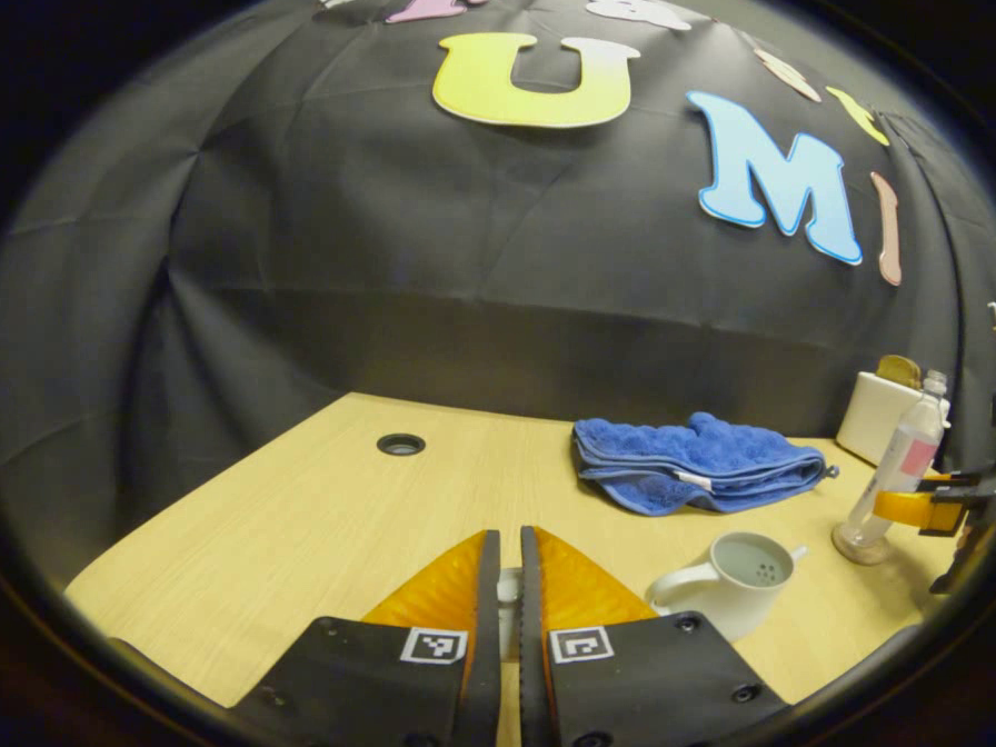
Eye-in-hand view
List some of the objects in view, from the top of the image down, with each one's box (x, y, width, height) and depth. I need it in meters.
1. blue towel: [575, 412, 261, 104], 0.348 m
2. white mug: [645, 532, 162, 109], 0.132 m

